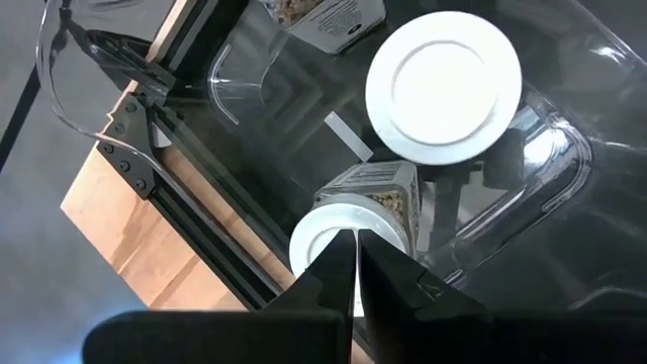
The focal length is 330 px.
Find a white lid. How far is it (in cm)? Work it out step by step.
Location: (443, 81)
Edges: (366, 88), (521, 88)
Apparent size = 521 - 366 = 155 px
Actual size ~ 4.5 cm
Distance = focal length * actual size / apparent size = 330 * 4.5 / 155 = 9.6 cm
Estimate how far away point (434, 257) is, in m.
0.223
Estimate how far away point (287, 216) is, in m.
0.246
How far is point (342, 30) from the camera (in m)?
0.172
